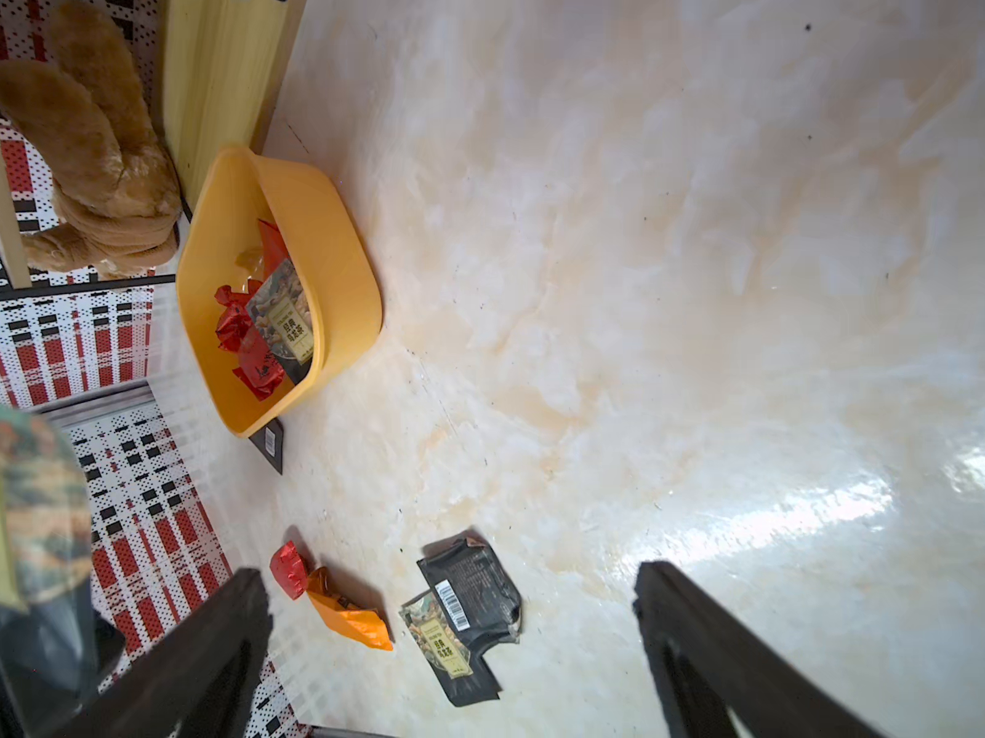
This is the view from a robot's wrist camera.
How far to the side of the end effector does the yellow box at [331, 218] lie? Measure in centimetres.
left by 8.0
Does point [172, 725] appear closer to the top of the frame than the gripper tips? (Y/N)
N
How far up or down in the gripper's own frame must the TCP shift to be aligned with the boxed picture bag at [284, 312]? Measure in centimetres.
down by 3.0
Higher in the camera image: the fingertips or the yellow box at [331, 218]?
the yellow box at [331, 218]
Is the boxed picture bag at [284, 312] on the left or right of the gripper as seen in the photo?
left
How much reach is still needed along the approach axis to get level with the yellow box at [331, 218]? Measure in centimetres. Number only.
22.5
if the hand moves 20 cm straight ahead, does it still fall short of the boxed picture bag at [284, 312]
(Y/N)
Y
